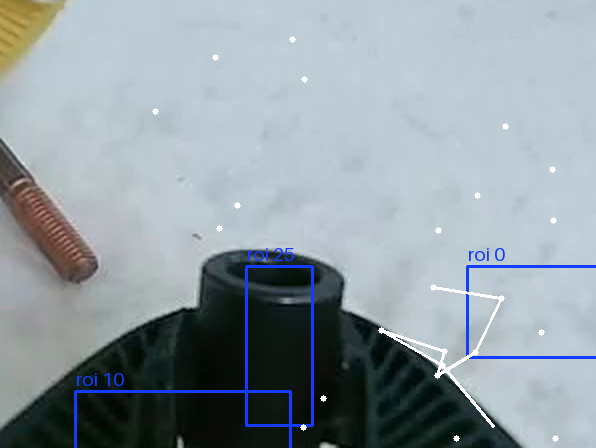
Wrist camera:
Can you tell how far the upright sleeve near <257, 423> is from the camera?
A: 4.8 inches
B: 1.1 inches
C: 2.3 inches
A: 4.8 inches

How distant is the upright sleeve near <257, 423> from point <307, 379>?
0.3 inches

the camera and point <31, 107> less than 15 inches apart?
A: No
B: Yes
B: Yes

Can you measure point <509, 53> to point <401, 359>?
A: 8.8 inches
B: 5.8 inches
A: 8.8 inches

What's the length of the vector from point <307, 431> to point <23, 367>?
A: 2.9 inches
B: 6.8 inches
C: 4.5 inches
C: 4.5 inches

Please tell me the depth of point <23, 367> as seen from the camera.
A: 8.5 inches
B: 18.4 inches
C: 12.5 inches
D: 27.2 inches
A: 8.5 inches

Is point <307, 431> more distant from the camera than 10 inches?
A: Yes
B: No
B: No

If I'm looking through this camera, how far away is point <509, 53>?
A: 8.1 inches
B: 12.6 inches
B: 12.6 inches

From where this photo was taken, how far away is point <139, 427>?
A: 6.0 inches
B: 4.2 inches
B: 4.2 inches

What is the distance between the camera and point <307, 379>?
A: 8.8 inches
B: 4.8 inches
B: 4.8 inches

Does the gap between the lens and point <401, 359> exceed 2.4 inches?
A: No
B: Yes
B: Yes

